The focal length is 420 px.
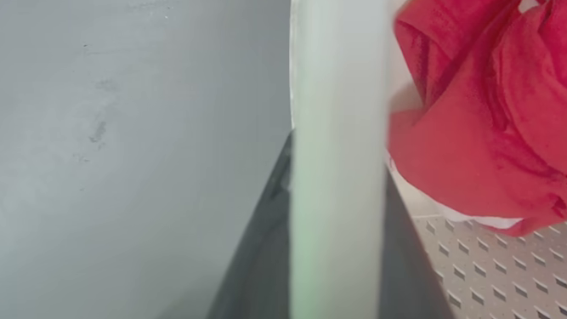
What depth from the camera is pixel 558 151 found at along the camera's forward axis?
201 millimetres

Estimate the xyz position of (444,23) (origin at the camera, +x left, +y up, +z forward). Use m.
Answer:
(-0.091, 0.077, 0.221)

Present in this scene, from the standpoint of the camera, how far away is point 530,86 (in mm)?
189

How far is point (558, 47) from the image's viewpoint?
18.7 cm

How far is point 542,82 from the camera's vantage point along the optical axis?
186 mm

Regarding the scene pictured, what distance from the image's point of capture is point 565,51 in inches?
7.39

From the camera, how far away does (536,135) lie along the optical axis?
0.646 feet

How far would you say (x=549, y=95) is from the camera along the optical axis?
7.37 inches

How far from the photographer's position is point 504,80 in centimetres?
19.5

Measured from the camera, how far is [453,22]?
22.1cm

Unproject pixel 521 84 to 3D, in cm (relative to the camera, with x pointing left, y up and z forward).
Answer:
(-11.8, 3.6, 19.1)
